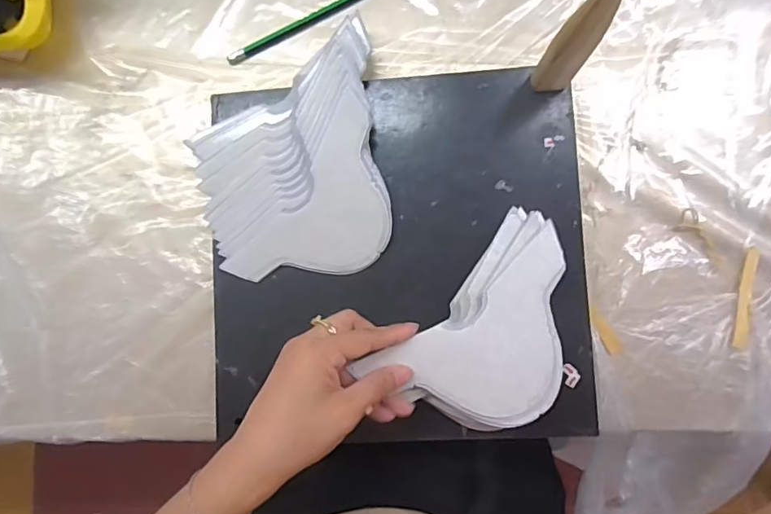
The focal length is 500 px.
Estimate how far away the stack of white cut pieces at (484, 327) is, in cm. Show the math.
Edge pixels: (359, 379), (534, 211)
Actual size ≈ 17.4 cm
Size in the image = √((534 − 359)² + (379 − 211)²) = 243 px
Depth = focal length × actual size / size in the image = 500 × 17.4 / 243 = 35.8 cm
